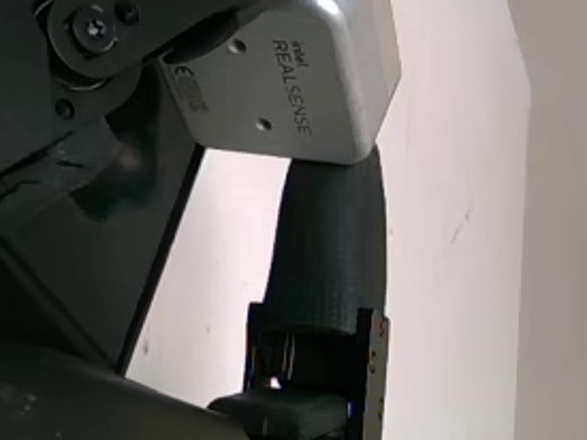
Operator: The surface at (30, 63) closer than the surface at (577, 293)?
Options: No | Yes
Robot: Yes
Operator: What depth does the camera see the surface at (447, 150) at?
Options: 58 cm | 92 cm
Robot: 58 cm
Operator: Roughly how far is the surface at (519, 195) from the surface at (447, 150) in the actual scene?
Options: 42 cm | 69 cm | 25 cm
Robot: 25 cm
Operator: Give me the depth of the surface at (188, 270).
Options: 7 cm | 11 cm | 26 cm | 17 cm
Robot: 26 cm
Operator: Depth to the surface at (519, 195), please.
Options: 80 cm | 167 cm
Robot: 80 cm
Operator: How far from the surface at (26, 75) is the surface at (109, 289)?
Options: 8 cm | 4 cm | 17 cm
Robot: 8 cm
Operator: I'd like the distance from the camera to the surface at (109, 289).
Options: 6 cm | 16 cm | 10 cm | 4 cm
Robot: 16 cm
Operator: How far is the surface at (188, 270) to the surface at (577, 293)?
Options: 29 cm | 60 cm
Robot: 60 cm
